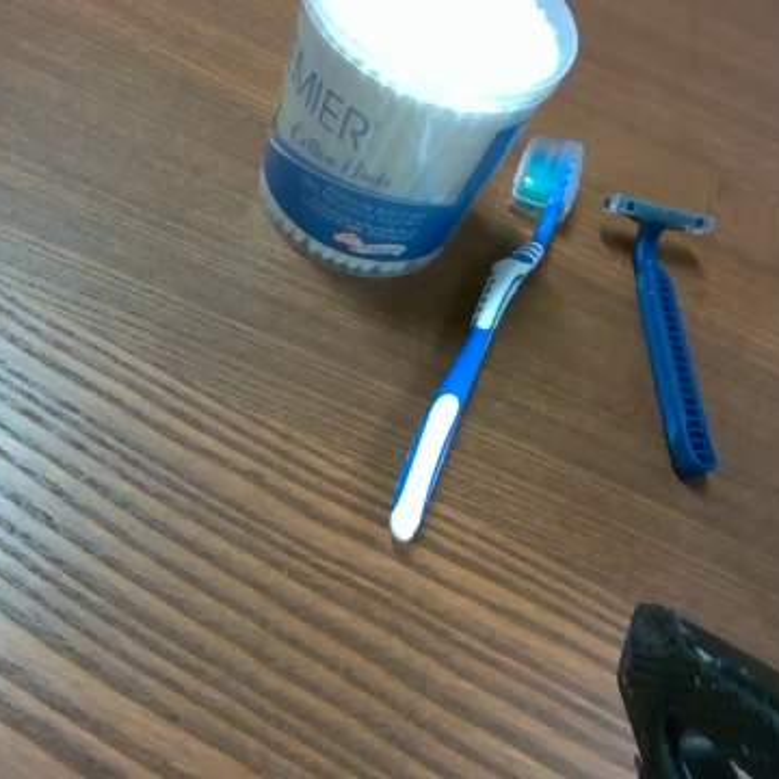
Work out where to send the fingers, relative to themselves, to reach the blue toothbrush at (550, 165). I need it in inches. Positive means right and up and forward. [4.2, 1.2, 8.8]
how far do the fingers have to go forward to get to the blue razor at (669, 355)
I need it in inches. 6.3
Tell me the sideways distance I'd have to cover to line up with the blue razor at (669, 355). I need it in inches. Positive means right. 5.4
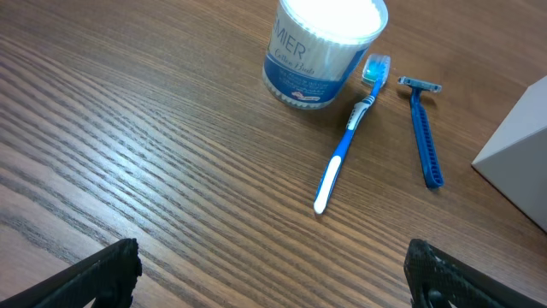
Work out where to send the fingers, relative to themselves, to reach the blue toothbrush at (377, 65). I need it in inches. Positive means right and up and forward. [4.2, 1.2, 8.8]
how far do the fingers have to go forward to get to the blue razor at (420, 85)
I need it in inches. 8.0
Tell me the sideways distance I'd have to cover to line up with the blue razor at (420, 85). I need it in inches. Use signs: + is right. 5.7
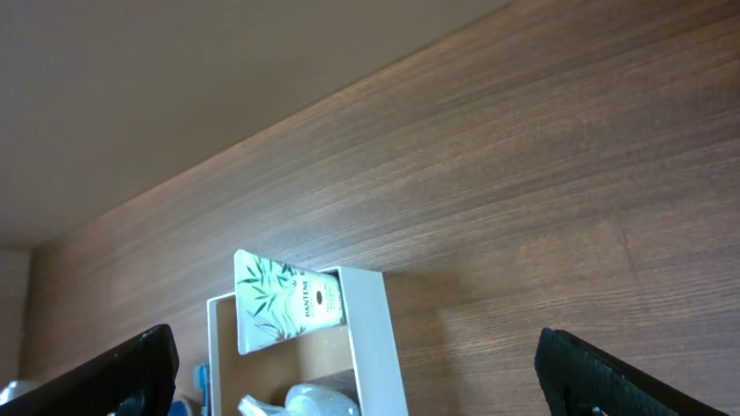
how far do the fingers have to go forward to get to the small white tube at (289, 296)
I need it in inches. 7.1
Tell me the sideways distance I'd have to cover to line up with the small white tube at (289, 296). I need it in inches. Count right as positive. -2.6
